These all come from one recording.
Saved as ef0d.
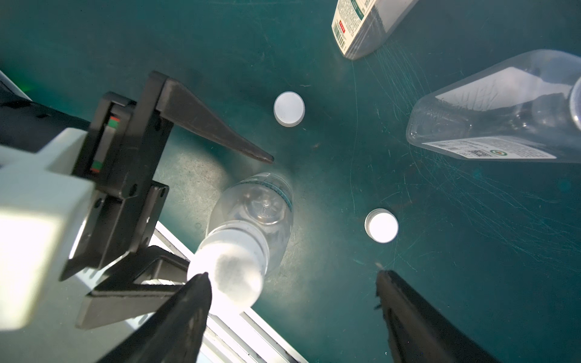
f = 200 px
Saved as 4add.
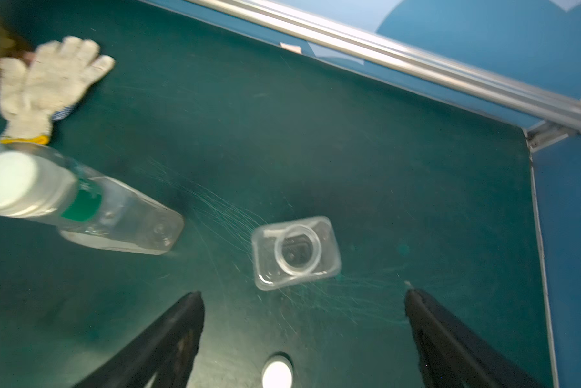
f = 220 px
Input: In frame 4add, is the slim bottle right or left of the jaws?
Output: left
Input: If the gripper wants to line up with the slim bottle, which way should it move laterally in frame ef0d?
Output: right
